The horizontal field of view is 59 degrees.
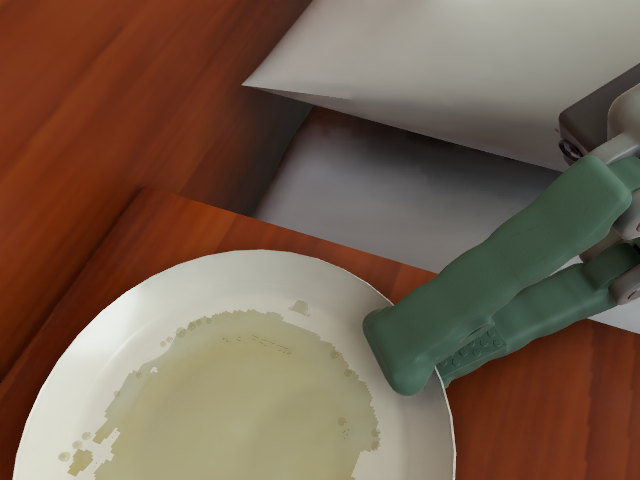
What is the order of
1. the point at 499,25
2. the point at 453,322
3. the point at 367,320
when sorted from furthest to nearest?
the point at 499,25
the point at 367,320
the point at 453,322

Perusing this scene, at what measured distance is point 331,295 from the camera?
22.7cm

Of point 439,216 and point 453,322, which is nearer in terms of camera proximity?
point 453,322

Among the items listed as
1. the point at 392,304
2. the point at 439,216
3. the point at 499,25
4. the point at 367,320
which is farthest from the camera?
the point at 439,216

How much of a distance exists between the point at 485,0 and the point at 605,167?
0.15 m

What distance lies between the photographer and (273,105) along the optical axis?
41.1 cm

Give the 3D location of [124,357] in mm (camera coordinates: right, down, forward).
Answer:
(-78, 47, 226)

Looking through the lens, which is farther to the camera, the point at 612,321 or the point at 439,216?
the point at 439,216

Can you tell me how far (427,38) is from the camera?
0.928 feet

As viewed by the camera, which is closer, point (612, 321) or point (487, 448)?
point (487, 448)

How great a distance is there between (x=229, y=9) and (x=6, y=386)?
226 mm

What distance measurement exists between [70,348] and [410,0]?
0.752 feet

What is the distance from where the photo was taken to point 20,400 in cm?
23.1

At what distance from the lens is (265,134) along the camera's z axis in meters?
0.41

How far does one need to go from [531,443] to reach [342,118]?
260mm

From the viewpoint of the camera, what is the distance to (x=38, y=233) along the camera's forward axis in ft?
0.78

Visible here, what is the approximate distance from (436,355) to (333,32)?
0.20 m

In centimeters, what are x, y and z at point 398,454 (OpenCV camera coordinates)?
(2.7, 7.4, 19.5)

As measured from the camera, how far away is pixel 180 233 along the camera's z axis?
27.0 centimetres

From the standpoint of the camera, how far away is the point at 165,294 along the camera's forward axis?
23.5 cm

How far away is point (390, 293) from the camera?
0.24 meters

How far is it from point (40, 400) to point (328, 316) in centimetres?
11.3

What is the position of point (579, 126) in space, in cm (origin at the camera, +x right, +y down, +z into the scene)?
(9.0, -3.9, 19.5)
